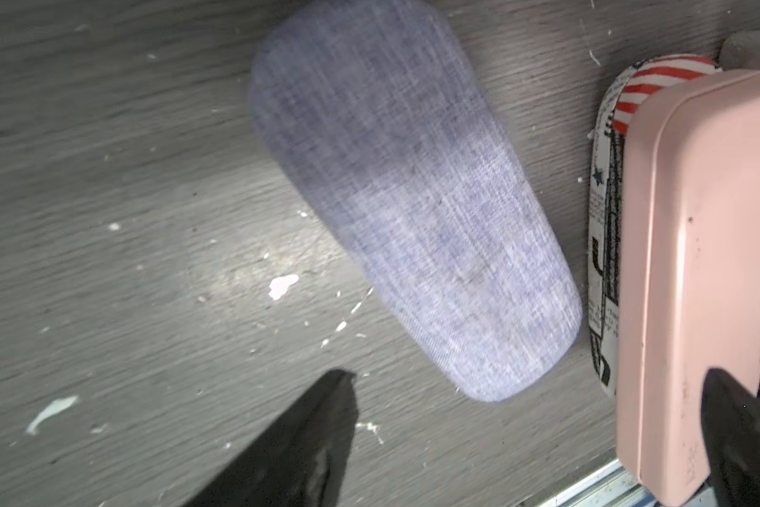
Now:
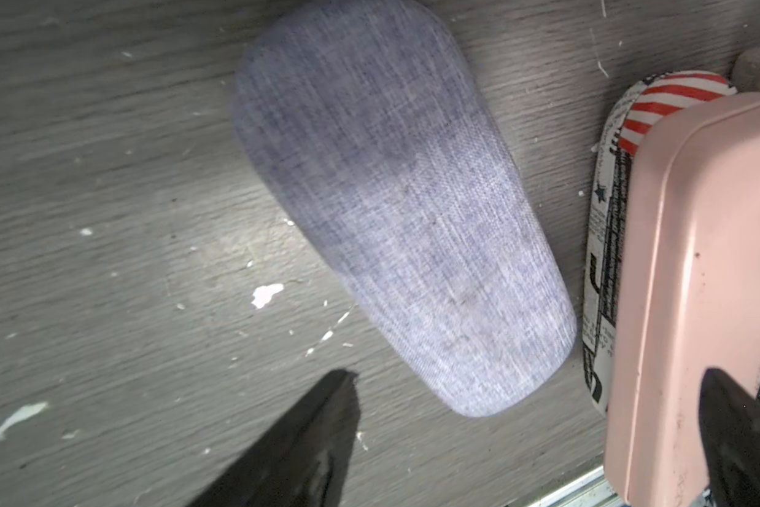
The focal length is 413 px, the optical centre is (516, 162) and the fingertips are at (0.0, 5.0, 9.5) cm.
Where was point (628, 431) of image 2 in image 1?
[636, 404]
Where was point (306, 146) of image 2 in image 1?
[319, 130]
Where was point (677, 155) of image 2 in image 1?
[664, 127]
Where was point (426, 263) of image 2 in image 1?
[434, 242]
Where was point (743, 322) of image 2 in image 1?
[742, 291]
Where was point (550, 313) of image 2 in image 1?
[555, 294]
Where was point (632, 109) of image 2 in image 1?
[623, 92]
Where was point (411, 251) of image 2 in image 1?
[419, 230]
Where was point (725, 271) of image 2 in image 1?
[720, 240]
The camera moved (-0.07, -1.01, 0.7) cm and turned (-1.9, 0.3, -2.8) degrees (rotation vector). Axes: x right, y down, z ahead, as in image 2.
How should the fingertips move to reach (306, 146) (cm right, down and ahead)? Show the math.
Match in image 1: (319, 130)
Lens distortion: small
With the camera's turn undone = (319, 130) rotated by (1.9, -0.3, 2.8) degrees = (318, 106)
Parallax in y = 106 - 146 = -40 px
Pixels from centre = 106 - 162 = -56 px
Depth = (focal length * move down - pixels from centre * move ahead) / parallax = (413 * (-1.01) - (-56) * 0.7) / (-40) = (-417.13 - (-39.2)) / (-40) = -377.93 / (-40) = 9.4 cm
Right of the camera = (x - centre x) * depth / focal length = (306 - 516) * 9.4 / 413 = -4.8 cm
Down from the camera = (y - centre y) * depth / focal length = (146 - 162) * 9.4 / 413 = -0.4 cm
From the fingertips = (right, down, depth) - fingertips = (-4.8, -0.4, 9.4) - (0.0, 5.0, 9.5) = (-4.8, -5.4, -0.1) cm
Between the fingers? no
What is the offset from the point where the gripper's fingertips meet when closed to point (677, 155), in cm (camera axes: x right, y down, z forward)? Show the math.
Match in image 1: (664, 127)
Lens distortion: small
With the camera's turn undone = (664, 127) rotated by (1.9, -0.3, 2.8) degrees = (664, 120)
Parallax in y = 120 - 155 = -35 px
Pixels from centre = 120 - 162 = -42 px
Depth = (focal length * move down - pixels from centre * move ahead) / parallax = (413 * (-1.01) - (-42) * 0.7) / (-35) = (-417.13 - (-29.4)) / (-35) = -387.73 / (-35) = 11.1 cm
Right of the camera = (x - centre x) * depth / focal length = (677 - 516) * 11.1 / 413 = 4.3 cm
Down from the camera = (y - centre y) * depth / focal length = (155 - 162) * 11.1 / 413 = -0.2 cm
From the fingertips = (right, down, depth) - fingertips = (4.3, -0.2, 11.1) - (0.0, 5.0, 9.5) = (4.3, -5.2, 1.6) cm
Between the fingers? no
